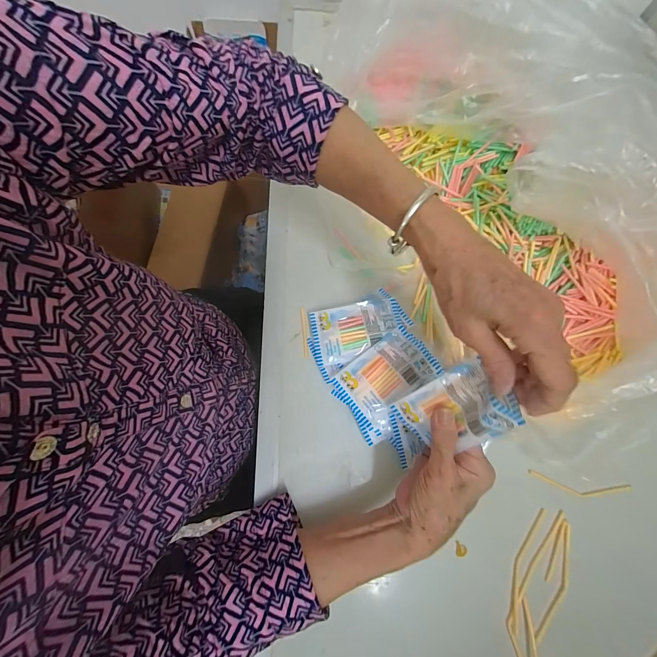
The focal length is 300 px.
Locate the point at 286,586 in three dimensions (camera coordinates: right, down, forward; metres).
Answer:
(-0.035, 0.216, 0.256)

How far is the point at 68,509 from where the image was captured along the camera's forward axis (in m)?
0.181

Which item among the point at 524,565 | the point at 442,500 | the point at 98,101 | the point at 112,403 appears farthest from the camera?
the point at 524,565

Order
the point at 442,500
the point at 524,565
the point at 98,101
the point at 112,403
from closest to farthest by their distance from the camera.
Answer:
the point at 98,101, the point at 112,403, the point at 442,500, the point at 524,565

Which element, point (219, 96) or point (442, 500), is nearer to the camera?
point (219, 96)

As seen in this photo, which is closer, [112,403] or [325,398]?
[112,403]

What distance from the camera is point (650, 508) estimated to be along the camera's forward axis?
346 millimetres

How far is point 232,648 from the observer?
0.243m

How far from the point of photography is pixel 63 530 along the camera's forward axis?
0.177 meters

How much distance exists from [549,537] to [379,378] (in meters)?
0.256

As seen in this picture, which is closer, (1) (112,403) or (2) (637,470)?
(1) (112,403)

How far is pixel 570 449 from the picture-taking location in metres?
0.351

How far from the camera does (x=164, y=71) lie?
0.594 feet

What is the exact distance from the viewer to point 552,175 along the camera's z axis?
1.008 feet

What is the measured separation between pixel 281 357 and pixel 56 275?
229mm

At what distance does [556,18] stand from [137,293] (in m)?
0.465

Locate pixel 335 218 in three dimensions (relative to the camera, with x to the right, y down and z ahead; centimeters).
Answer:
(1.0, -14.8, 41.2)

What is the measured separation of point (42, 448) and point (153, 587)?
178 millimetres

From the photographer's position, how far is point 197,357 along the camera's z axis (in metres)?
0.321

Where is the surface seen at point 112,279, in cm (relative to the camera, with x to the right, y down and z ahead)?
(-14.7, -3.3, 20.8)

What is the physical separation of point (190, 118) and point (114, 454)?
0.234m

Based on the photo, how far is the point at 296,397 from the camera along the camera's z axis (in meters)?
0.359

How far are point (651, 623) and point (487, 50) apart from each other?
0.646 m
